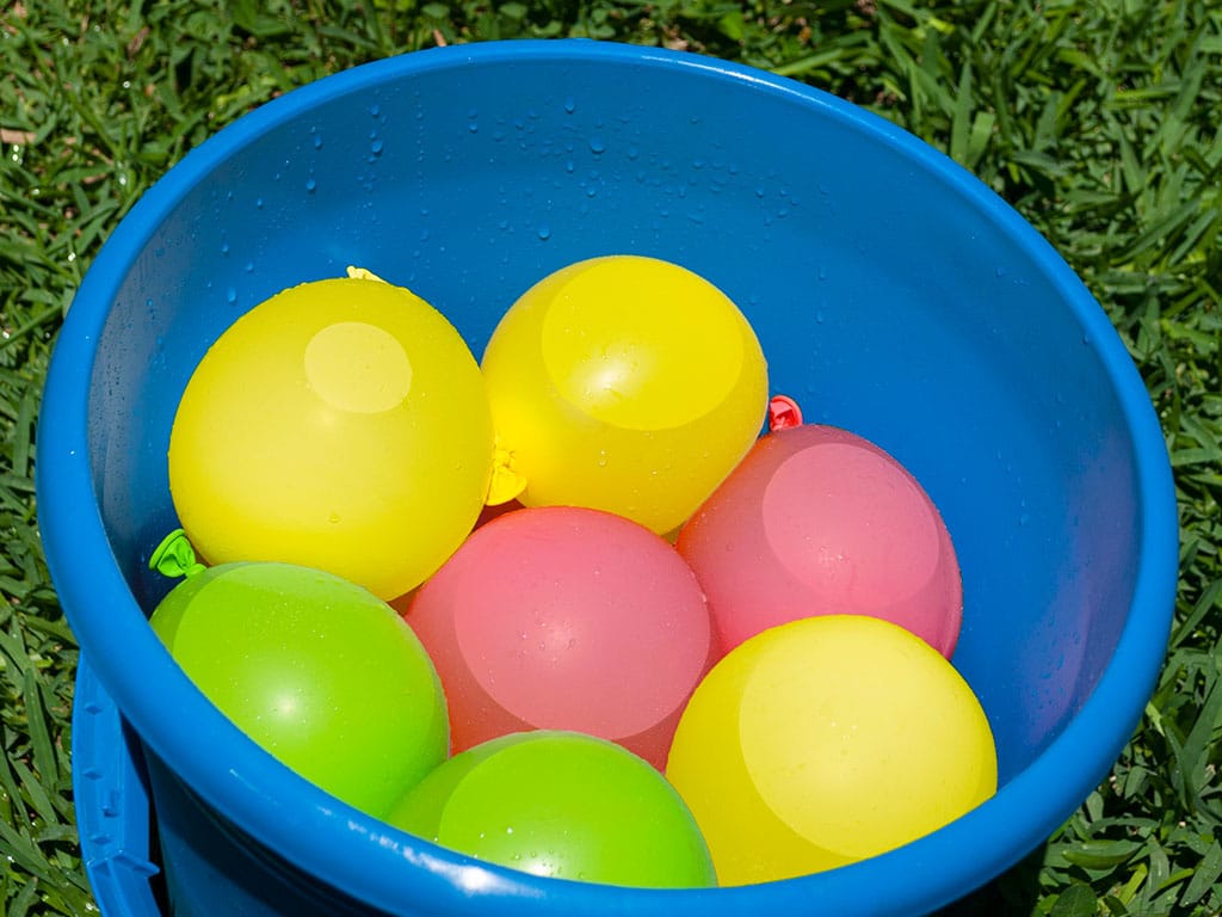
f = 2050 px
### Width of the yellow water balloon at pixel [827, 748] please.
around 0.07 m

### Does a 0.1 m opening suffice to grasp the pink water balloon at pixel [565, 628] across its width?
yes

### What is the distance between the camera and the pink water balloon at pixel [565, 628]?
around 0.49 m

